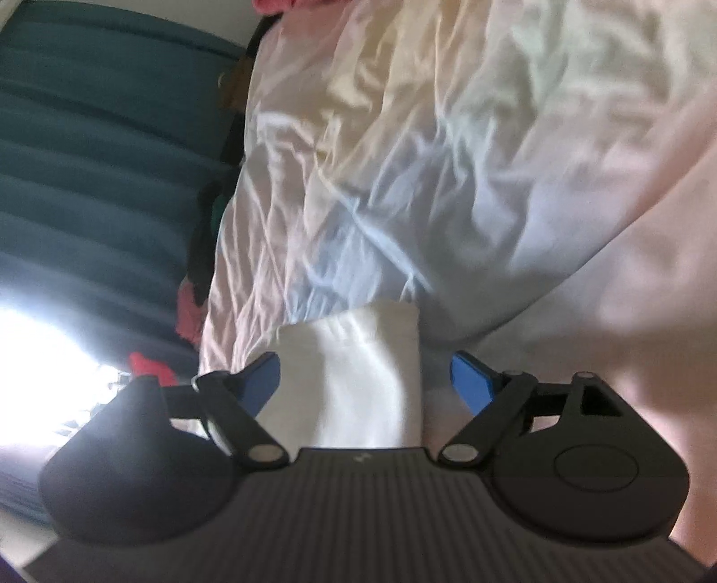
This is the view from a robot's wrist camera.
What's the distance to point (192,34) from the camera position?
Roughly 45.3 inches

Is point (258,509) in excess of 0.9 inches from the lens? Reply YES or NO.
YES

Of point (594,357) and point (223,61), which one is farther from the camera?
Point (223,61)

Which sits closer to the camera, point (96,237) or point (281,119), in this frame?
Point (281,119)

what's the real distance point (281,119) to point (192,34)
Roughly 57.1 inches

Depth of point (92,296) from the viewer?
Roughly 48.6 inches

Estimate, in the real 3D scene, the distance from point (96,237) to point (223,61).
Roughly 41.9 inches

